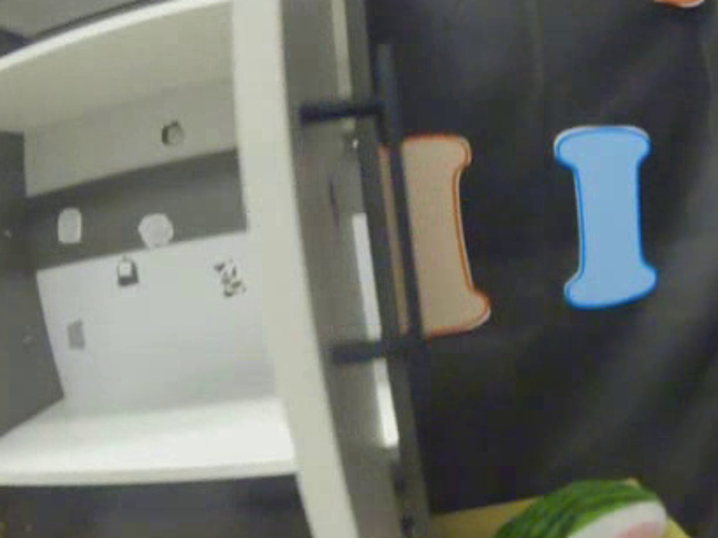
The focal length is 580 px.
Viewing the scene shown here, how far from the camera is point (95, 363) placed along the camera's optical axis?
2.356ft

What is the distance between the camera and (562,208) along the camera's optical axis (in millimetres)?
753

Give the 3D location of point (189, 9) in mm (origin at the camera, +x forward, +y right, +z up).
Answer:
(465, -171, 283)

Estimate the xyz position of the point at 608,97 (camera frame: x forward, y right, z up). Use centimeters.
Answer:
(73.2, 34.7, 30.0)

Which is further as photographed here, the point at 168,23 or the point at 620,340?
the point at 620,340

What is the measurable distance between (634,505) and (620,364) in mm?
287

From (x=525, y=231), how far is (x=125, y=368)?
595 mm

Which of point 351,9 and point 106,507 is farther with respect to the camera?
point 106,507

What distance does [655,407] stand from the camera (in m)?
0.767

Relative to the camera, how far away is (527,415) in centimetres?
78.7

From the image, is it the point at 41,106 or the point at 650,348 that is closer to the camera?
the point at 41,106

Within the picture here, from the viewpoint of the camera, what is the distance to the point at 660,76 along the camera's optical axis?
0.724 metres

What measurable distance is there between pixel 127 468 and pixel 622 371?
696mm

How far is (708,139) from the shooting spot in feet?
2.406

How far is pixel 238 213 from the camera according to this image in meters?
0.709

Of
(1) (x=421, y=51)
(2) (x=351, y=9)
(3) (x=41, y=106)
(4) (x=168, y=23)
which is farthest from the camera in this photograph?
(1) (x=421, y=51)

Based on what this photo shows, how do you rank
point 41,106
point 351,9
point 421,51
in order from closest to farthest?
point 351,9 → point 41,106 → point 421,51

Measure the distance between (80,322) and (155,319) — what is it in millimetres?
120

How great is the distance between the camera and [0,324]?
613mm

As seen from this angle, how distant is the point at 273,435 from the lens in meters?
0.482

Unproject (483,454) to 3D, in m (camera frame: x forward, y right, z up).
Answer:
(0.798, 0.185, -0.320)

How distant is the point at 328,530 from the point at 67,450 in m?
0.446

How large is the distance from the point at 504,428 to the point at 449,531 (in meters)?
0.205
